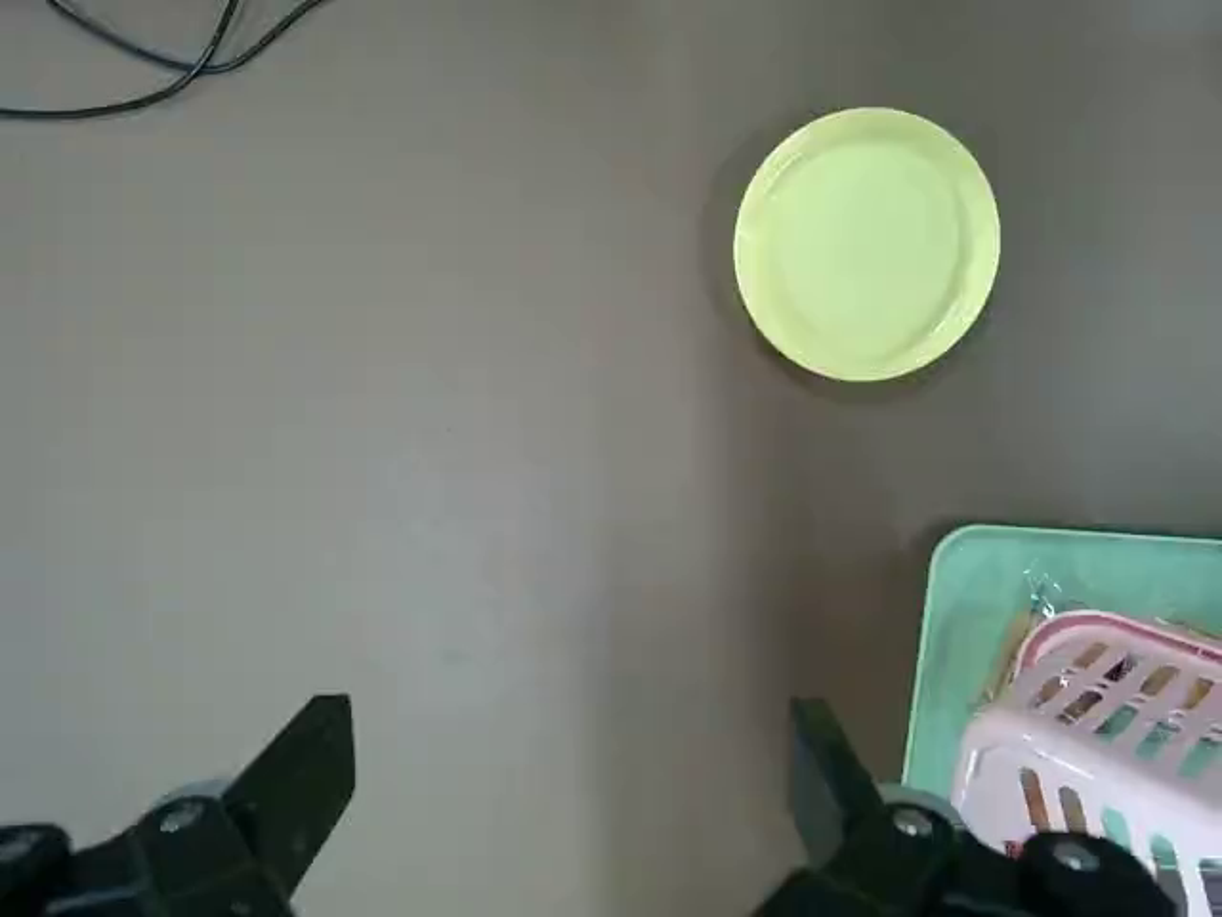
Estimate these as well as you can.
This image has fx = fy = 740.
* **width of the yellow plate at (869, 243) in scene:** 18.6 cm
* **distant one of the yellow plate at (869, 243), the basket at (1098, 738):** The yellow plate
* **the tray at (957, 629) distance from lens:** 56.3 cm
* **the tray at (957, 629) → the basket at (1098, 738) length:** 25.3 cm
